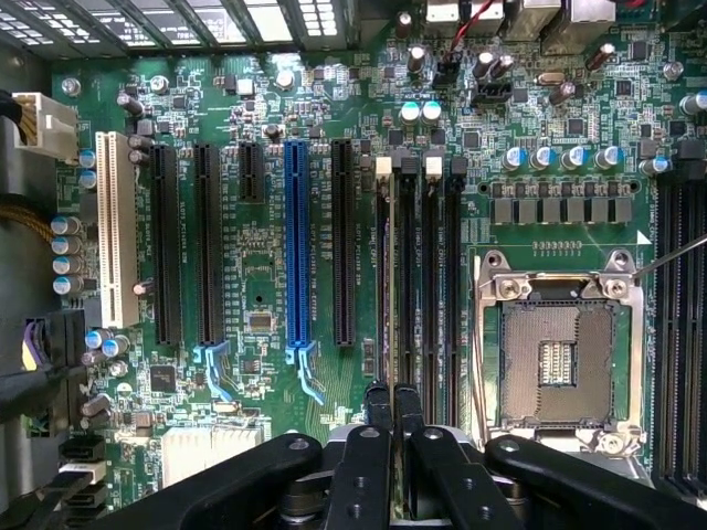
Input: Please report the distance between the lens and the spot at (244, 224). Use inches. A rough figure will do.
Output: I'd estimate 8in.
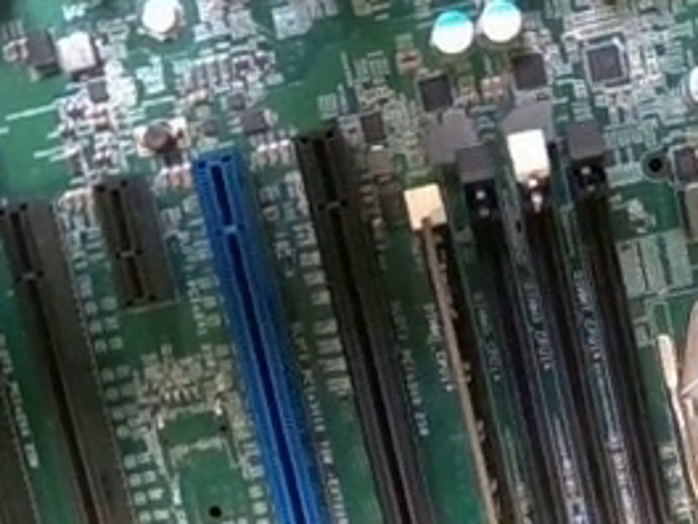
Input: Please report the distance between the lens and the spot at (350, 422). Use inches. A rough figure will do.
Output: I'd estimate 8in.
